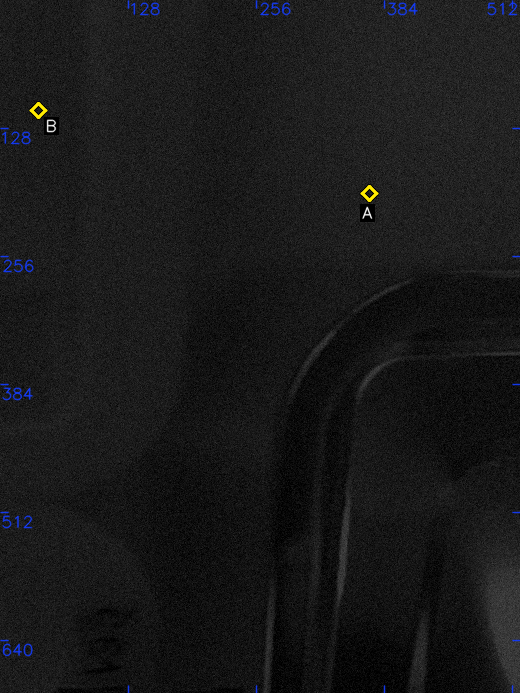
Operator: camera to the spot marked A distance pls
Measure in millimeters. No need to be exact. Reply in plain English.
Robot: About 192 millimeters.
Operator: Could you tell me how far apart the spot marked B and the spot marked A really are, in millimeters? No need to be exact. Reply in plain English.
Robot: approx 81 millimeters
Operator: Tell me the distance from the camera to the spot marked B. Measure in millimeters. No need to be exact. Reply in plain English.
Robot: 168 millimeters from the camera.
